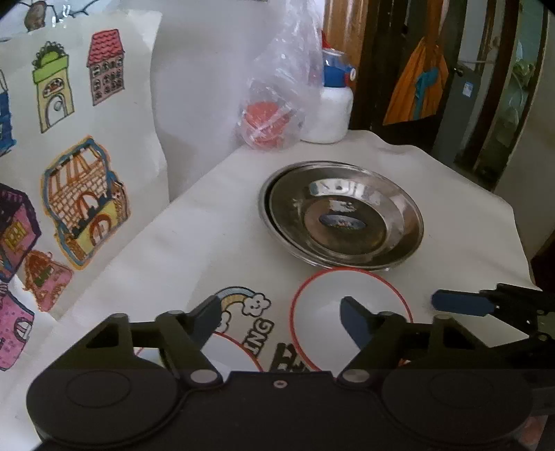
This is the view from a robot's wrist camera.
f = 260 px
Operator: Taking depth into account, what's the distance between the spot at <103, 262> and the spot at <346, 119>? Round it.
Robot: ~0.40 meters
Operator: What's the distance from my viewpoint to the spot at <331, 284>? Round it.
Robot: ~0.18 meters
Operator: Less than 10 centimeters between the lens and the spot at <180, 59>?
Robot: no
